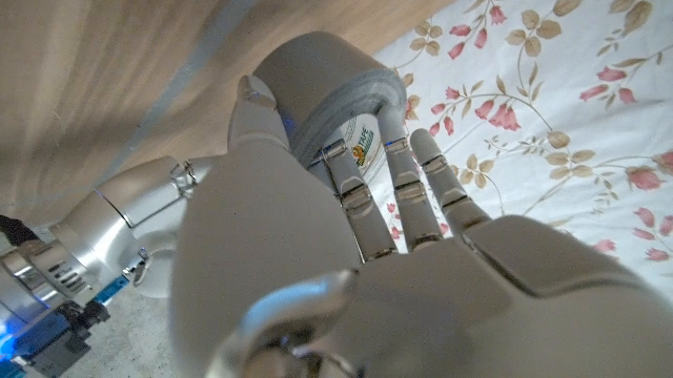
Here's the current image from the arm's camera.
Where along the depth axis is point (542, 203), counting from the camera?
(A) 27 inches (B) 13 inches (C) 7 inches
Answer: (B)
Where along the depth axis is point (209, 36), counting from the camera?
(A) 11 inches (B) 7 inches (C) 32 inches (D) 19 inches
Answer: (B)
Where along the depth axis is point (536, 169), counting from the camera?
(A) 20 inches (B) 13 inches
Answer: (B)
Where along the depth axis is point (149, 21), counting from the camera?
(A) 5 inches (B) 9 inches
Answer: (A)
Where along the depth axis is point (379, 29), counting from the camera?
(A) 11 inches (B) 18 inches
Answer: (A)
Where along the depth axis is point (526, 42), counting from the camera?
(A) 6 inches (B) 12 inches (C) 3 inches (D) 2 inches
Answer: (B)
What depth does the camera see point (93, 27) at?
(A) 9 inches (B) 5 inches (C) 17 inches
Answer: (B)
